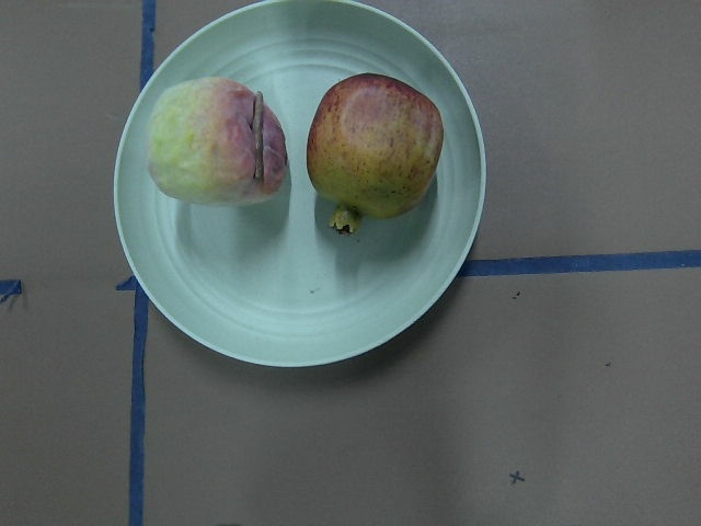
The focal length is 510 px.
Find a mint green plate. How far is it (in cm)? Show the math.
Location: (271, 289)
Edge pixels: (115, 183), (484, 183)
Size in the image = 484 - 115 = 369 px
Physical size: about 22.6 cm
Depth = focal length * physical size / size in the image = 510 * 22.6 / 369 = 31.2 cm
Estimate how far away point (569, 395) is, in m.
0.302
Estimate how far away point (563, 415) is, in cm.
30.1
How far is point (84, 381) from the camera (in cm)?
34.1
